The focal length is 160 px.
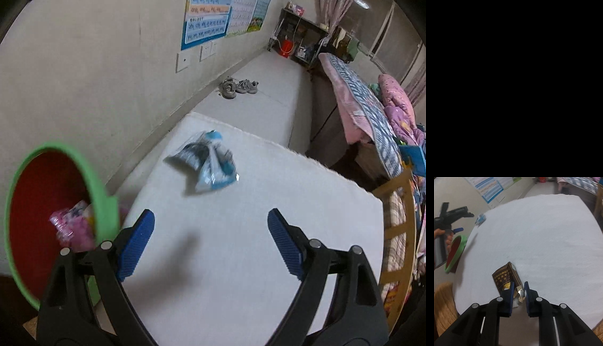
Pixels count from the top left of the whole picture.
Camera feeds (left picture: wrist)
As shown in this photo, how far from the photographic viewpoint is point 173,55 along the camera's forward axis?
49.1 cm

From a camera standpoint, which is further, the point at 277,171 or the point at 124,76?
the point at 124,76

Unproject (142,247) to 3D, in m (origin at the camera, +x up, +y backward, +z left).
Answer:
(-0.050, -0.087, 0.044)

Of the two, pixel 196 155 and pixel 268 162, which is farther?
pixel 268 162

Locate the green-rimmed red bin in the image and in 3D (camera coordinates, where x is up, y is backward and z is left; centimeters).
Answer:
[104, 202], at (-3.9, -14.9, 11.8)

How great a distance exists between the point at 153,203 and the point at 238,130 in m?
0.163

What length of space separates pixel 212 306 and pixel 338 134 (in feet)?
2.524

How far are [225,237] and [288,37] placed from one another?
8.595 ft

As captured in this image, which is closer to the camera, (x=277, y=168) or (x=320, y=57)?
(x=277, y=168)

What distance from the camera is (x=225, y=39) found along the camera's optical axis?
72.6 centimetres

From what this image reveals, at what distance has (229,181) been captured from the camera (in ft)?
0.604

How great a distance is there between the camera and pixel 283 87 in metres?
1.241

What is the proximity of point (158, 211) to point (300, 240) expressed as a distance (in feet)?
0.496

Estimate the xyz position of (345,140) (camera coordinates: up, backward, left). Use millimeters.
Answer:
(107, -481, -526)

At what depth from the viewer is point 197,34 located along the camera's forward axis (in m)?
0.511

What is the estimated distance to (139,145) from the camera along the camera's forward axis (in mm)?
628

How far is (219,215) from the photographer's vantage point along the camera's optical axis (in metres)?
0.187

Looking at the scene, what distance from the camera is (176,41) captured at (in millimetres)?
446
